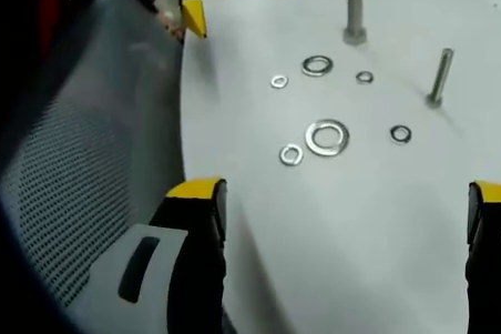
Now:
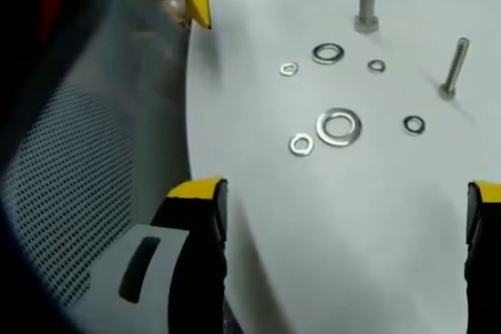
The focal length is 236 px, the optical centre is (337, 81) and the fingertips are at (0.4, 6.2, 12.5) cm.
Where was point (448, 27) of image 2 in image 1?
[436, 34]
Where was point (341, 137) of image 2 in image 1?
[330, 147]
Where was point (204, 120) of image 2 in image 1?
[200, 129]
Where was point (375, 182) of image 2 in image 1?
[363, 190]
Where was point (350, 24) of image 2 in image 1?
[339, 36]
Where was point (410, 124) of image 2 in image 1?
[397, 134]
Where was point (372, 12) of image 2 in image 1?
[361, 24]
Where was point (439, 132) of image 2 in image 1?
[426, 141]
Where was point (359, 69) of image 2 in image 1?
[347, 80]
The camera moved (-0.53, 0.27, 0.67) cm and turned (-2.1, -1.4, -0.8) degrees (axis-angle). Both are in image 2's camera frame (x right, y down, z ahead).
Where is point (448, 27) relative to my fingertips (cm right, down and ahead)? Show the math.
Match in image 1: (436, 34)
Lens distortion: too large to triangulate
Estimated depth ≈ 29.5 cm
Right of the camera ≈ 15.2 cm
Down from the camera ≈ -7.5 cm
Offset = (right, down, depth) - fingertips = (15.2, -7.5, 29.5) - (0.4, 6.2, 12.5) = (14.8, -13.7, 17.0) cm
Between the fingers? no
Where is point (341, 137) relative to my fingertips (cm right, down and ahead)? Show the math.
Match in image 1: (330, 147)
Lens distortion: small
With the camera's turn undone = (330, 147) rotated by (2.1, 1.4, 0.8) degrees = (335, 138)
Parallax in x = 335 - 341 = -6 px, too small to triangulate
Estimated depth ≈ 17.8 cm
Right of the camera = (x - centre x) × depth / focal length = (341 - 337) × 17.8 / 236 = 0.3 cm
Down from the camera = (y - centre y) × depth / focal length = (137 - 81) × 17.8 / 236 = 4.2 cm
Offset = (right, down, depth) - fingertips = (0.3, 4.2, 17.8) - (0.4, 6.2, 12.5) = (-0.1, -2.0, 5.3) cm
Between the fingers? no
